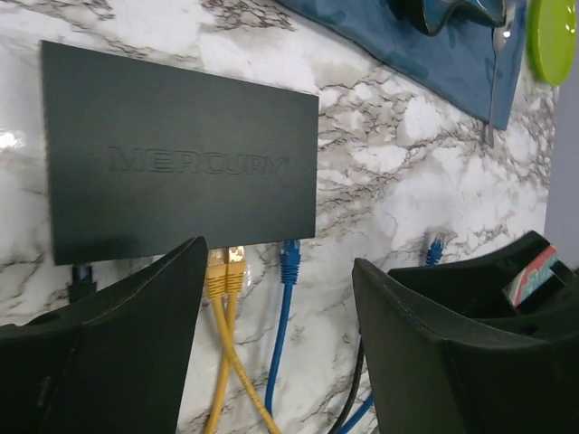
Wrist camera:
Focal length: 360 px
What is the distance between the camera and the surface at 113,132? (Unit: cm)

16.9 cm

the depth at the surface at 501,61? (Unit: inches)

17.0 in

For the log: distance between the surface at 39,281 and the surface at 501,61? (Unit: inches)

20.3 in

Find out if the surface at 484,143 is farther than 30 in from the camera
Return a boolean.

False

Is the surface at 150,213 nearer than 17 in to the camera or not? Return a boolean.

True

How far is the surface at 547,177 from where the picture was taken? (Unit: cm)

58.8 cm

